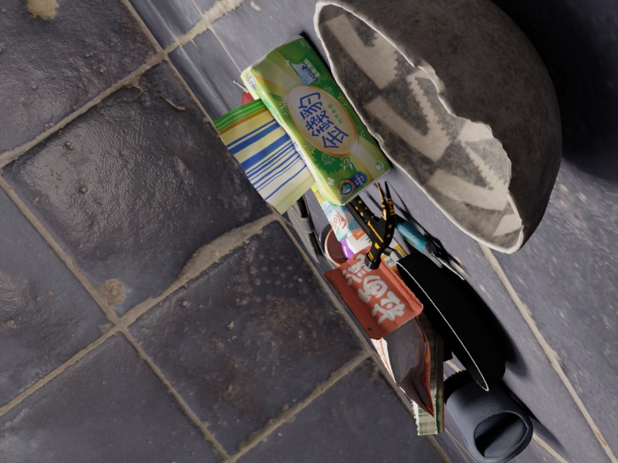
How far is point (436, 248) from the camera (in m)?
0.898
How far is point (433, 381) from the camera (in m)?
1.123
